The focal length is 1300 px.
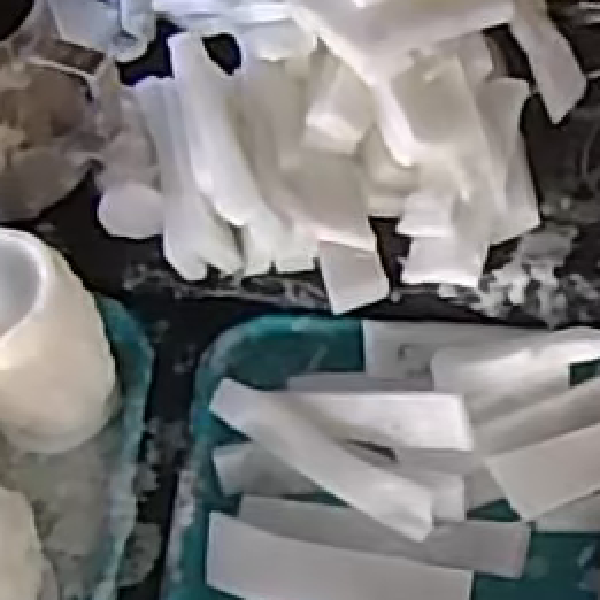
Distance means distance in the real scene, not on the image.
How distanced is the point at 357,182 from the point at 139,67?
5.69 inches

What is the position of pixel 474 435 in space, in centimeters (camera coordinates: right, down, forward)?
(7.9, 6.1, 59.1)

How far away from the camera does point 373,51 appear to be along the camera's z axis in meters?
0.60

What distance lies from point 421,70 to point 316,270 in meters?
0.11

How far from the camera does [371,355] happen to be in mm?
624

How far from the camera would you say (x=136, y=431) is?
61.2 cm

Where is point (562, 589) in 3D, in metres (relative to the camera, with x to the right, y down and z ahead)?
(0.114, 0.126, 0.577)

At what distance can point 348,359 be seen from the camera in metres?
0.63

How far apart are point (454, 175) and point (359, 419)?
0.396ft

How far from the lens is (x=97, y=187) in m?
0.63

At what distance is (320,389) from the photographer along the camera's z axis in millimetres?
612

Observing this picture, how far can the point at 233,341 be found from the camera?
630 millimetres

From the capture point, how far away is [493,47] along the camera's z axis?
24.59 inches

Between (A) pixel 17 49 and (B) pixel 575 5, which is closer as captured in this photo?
(A) pixel 17 49

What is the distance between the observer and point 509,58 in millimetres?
626

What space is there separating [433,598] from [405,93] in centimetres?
22.7

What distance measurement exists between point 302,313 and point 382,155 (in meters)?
0.09

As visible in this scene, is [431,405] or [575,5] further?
[575,5]

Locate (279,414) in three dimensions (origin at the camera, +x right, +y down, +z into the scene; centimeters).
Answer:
(-1.0, 5.3, 60.4)

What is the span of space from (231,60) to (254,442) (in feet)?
0.63

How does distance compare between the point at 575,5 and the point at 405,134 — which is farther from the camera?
the point at 575,5
